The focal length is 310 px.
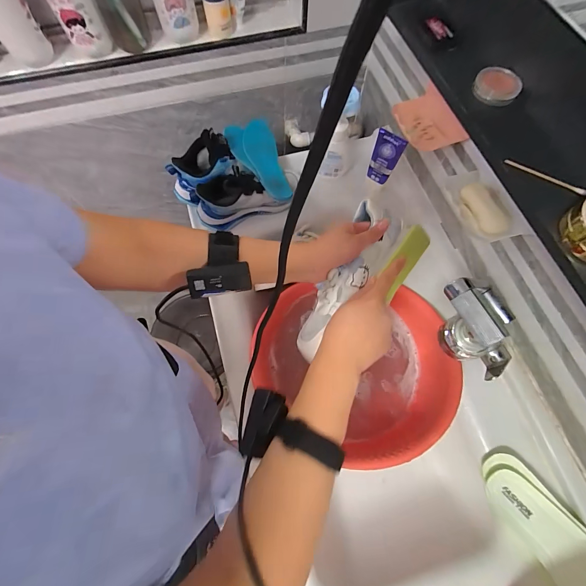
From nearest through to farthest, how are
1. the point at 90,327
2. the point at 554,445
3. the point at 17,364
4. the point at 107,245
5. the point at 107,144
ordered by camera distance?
the point at 17,364 < the point at 90,327 < the point at 107,245 < the point at 554,445 < the point at 107,144

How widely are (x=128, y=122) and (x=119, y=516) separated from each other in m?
0.786

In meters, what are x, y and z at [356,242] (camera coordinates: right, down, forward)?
(0.083, -0.066, 0.404)

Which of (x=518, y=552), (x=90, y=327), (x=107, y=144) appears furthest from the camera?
(x=107, y=144)

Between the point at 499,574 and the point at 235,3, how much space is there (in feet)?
3.568

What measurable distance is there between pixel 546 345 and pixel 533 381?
72 mm

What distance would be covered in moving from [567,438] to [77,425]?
66.3cm

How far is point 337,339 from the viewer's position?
0.341 metres

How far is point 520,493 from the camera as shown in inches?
18.77

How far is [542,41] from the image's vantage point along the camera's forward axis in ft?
1.360

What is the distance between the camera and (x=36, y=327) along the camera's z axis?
0.208m

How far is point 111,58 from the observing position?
59.9 centimetres

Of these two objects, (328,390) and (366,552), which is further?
(366,552)

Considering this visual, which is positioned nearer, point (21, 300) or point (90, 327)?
point (21, 300)

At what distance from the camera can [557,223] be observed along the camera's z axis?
1.084ft

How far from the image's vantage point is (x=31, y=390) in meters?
0.193

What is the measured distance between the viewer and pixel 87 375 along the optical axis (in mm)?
231

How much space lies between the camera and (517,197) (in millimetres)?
355

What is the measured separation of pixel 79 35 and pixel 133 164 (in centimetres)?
28.5

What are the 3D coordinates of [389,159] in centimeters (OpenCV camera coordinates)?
(19.7, -27.3, 62.9)

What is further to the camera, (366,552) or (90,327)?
(366,552)

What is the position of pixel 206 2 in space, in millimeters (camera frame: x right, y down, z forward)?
(-166, -558, 590)

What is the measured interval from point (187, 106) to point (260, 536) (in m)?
0.822
